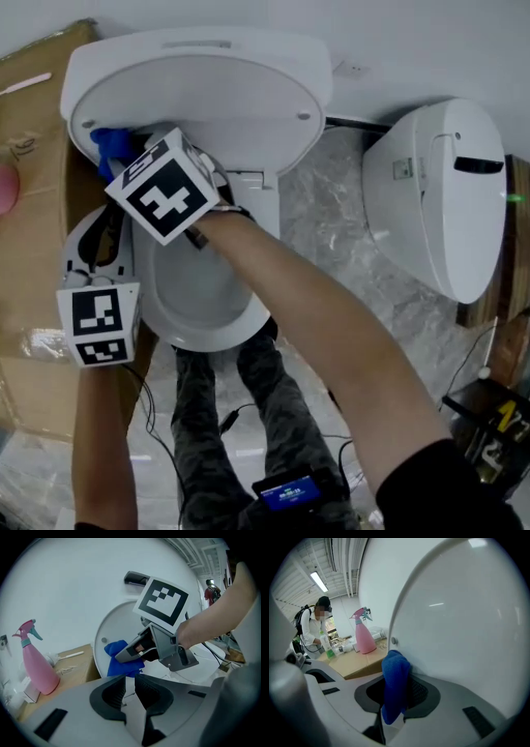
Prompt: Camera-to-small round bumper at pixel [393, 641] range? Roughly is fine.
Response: The camera is separated from the small round bumper at pixel [393, 641] by 0.12 m.

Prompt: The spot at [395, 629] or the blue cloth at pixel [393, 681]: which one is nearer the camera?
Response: From the camera's viewpoint, the closer of the spot at [395, 629] and the blue cloth at pixel [393, 681] is the blue cloth at pixel [393, 681].

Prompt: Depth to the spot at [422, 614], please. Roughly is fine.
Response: The camera sees the spot at [422, 614] at a depth of 0.06 m.

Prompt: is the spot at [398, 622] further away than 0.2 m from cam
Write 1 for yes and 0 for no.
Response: 0

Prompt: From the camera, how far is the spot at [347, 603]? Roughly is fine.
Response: The z-distance from the camera to the spot at [347, 603] is 2.09 m.

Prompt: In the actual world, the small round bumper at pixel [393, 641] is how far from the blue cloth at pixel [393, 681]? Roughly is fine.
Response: Measured in 3D, the distance from the small round bumper at pixel [393, 641] to the blue cloth at pixel [393, 681] is 0.07 m.

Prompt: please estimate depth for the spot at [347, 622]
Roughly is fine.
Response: Along the camera's viewing axis, the spot at [347, 622] is 2.31 m out.

